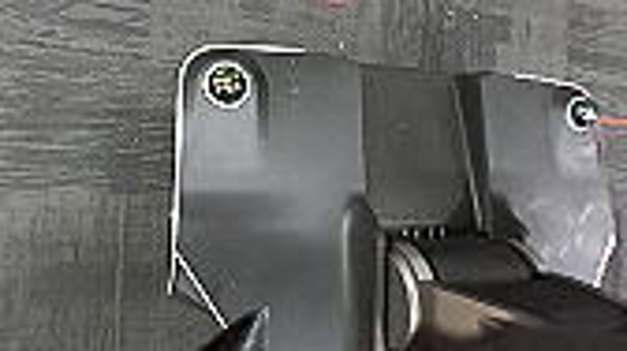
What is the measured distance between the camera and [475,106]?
48.4 cm

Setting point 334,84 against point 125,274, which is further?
point 125,274

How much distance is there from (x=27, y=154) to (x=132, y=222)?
7.83 inches

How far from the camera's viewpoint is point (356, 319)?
39.0 cm

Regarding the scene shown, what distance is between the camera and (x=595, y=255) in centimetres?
51.2

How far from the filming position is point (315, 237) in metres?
0.394

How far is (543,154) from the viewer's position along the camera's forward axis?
500mm

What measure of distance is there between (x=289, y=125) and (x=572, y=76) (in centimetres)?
89.0

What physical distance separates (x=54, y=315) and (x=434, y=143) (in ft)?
2.266

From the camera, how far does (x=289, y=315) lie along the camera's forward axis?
37.9 centimetres

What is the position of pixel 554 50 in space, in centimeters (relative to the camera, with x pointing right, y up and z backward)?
(63.3, 34.8, -85.8)

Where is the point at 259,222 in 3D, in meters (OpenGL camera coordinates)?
(-0.056, -0.042, -0.379)

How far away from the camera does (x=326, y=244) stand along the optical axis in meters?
0.397

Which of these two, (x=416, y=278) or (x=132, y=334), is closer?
(x=416, y=278)

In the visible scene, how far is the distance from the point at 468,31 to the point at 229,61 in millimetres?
663

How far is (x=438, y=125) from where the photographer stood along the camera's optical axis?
48.6 cm

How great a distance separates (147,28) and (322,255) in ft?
1.726

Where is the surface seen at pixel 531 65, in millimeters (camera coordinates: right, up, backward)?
(562, 302, -839)

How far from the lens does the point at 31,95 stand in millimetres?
560

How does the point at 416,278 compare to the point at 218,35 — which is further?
the point at 218,35

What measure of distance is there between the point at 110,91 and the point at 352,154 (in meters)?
0.463
